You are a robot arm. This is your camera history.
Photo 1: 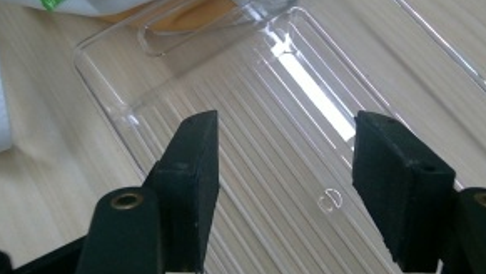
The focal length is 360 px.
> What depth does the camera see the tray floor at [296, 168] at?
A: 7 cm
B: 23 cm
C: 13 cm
B: 23 cm
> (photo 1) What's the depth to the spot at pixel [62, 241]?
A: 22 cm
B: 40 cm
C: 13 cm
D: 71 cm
A: 22 cm
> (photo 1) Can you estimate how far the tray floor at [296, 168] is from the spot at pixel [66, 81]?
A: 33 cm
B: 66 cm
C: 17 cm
C: 17 cm
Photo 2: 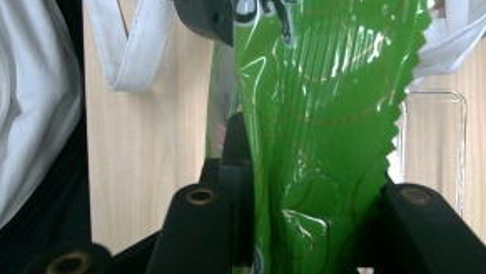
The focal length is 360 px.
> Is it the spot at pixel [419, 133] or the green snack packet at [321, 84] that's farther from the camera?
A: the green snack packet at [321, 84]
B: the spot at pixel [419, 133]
B: the spot at pixel [419, 133]
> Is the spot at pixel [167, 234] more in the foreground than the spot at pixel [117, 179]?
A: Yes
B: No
A: Yes
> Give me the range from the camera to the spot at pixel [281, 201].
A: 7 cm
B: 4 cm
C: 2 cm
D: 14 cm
A: 7 cm
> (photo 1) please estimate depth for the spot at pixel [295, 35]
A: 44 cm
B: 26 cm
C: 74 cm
B: 26 cm
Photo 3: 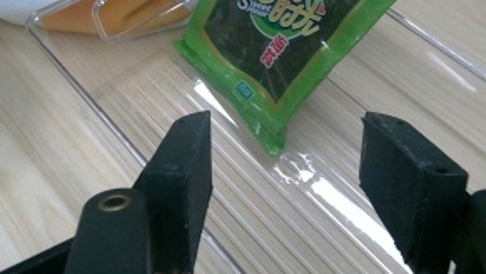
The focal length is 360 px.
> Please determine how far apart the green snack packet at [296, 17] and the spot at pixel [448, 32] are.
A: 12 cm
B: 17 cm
B: 17 cm
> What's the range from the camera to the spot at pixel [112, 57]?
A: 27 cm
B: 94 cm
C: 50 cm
A: 27 cm
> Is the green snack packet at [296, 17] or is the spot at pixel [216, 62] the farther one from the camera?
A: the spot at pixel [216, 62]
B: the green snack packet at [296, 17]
A: the spot at pixel [216, 62]
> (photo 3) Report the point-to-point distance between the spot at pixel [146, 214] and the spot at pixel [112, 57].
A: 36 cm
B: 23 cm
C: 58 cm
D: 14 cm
B: 23 cm
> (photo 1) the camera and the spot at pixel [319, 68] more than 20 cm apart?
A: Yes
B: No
A: Yes
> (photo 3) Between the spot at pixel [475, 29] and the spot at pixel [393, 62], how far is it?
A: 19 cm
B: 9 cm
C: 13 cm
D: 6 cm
B: 9 cm
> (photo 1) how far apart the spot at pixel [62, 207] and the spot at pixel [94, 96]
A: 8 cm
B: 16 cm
A: 8 cm
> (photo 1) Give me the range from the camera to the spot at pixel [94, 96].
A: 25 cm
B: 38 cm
A: 25 cm
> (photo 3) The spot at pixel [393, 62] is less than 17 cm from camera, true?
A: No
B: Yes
A: No
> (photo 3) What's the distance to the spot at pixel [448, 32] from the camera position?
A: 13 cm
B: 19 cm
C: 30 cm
C: 30 cm
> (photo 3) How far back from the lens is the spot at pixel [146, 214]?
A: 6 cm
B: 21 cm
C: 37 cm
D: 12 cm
A: 6 cm
